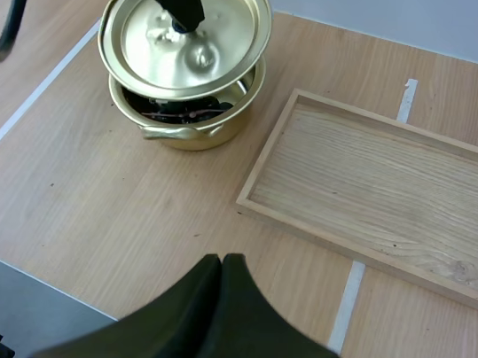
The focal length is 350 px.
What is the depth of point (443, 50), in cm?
45.3
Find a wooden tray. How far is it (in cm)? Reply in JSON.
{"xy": [420, 204], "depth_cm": 35.1}
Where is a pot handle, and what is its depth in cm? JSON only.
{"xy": [184, 133], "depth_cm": 30.3}
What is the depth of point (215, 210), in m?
0.363
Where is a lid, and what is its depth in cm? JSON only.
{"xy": [158, 62], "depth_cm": 31.3}
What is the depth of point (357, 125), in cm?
39.6
